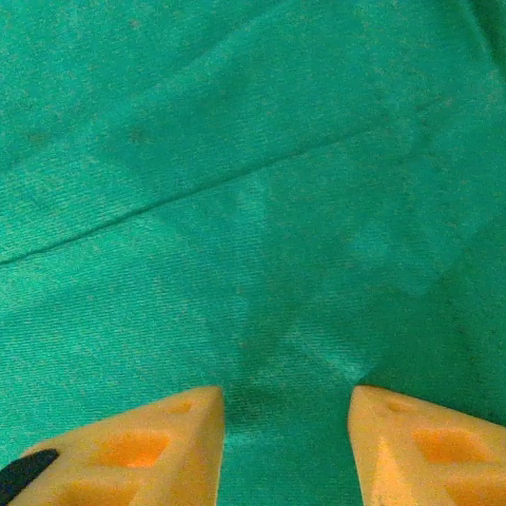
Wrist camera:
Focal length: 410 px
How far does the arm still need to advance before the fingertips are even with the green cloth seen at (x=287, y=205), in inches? ~0.3 inches
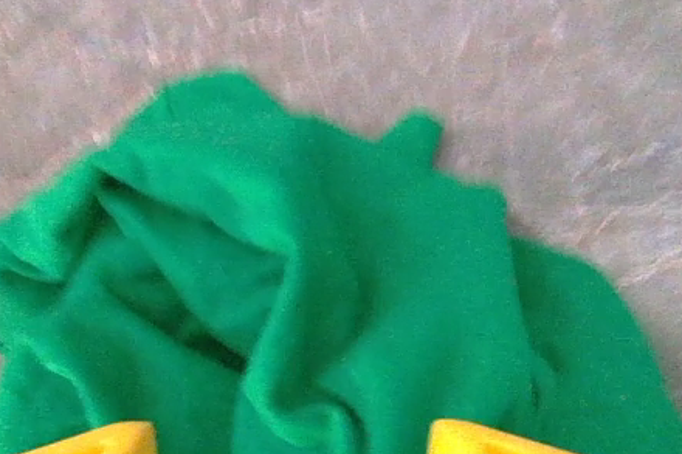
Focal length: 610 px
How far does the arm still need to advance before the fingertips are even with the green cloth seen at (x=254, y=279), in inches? ~3.4 inches
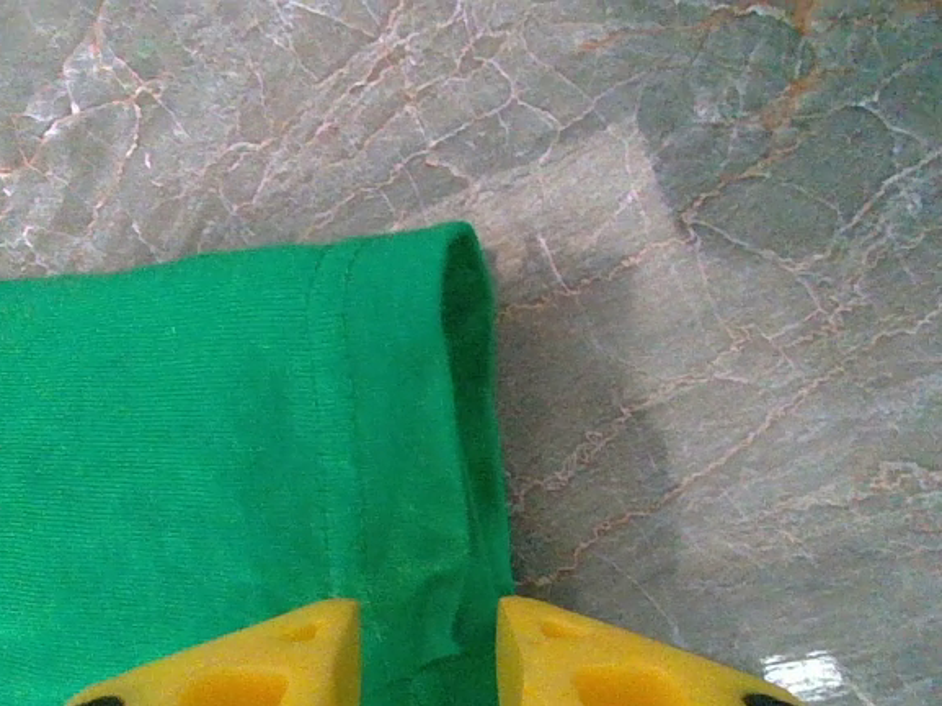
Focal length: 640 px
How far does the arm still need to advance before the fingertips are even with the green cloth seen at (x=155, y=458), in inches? ~0.9 inches
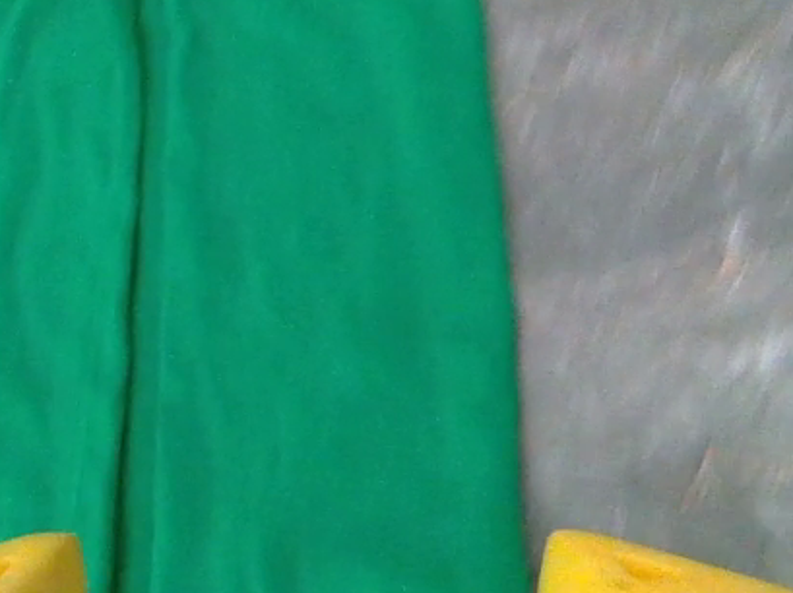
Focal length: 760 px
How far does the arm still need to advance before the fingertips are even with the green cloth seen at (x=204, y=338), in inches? ~5.5 inches
